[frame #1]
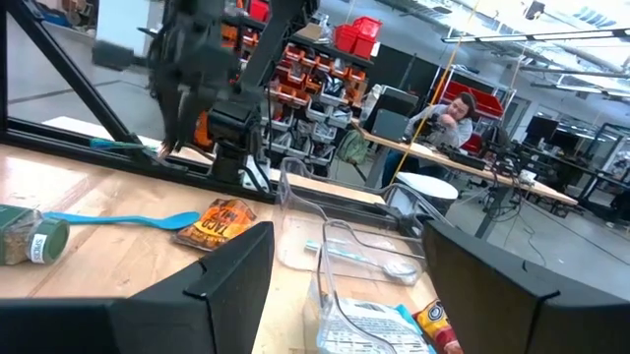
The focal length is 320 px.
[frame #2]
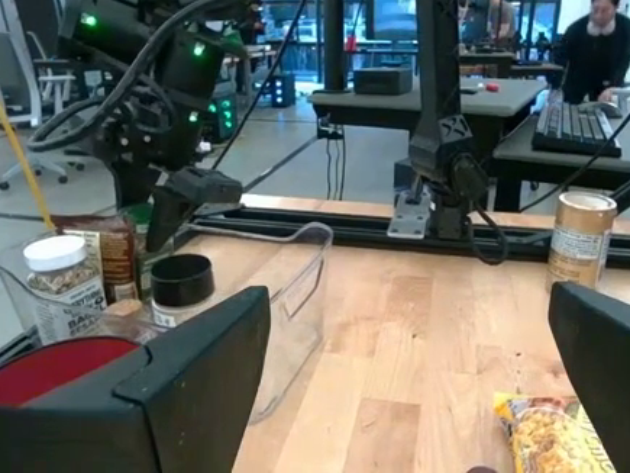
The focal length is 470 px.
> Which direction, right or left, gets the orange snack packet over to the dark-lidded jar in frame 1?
Left.
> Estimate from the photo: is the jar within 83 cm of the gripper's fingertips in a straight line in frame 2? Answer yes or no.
Yes.
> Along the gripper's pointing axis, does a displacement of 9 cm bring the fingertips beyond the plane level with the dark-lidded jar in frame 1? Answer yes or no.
No.
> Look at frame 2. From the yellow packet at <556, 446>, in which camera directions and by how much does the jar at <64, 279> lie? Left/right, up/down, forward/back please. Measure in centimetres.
36.4 cm left, 9.0 cm up, 9.3 cm forward.
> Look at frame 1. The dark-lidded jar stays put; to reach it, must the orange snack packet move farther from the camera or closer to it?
Closer.
